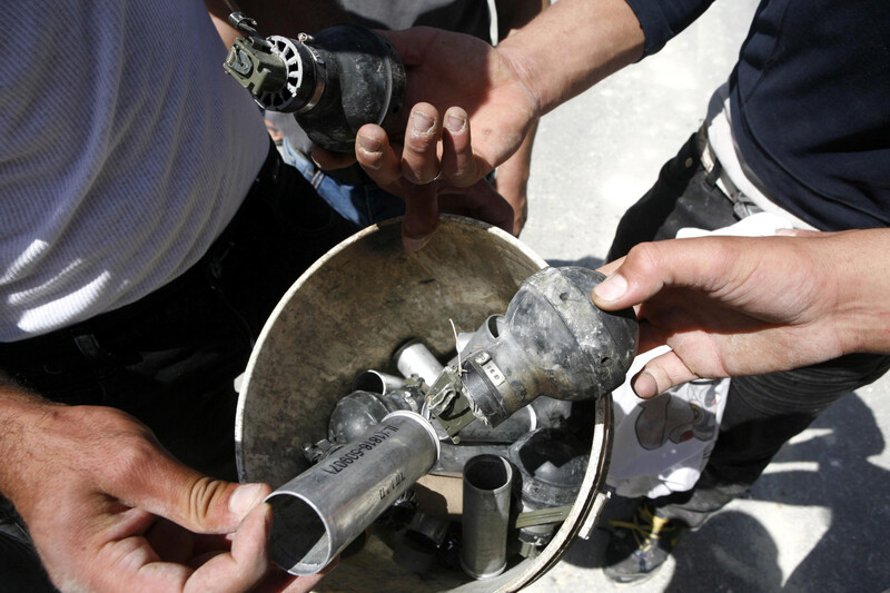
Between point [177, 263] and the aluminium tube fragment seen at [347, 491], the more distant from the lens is point [177, 263].
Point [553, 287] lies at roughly 42.1 centimetres from the camera.
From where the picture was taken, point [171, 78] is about 48.5 centimetres away.
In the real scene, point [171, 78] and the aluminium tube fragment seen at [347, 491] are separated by 30.5 centimetres, point to point.
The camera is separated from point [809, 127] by 53.1 centimetres.
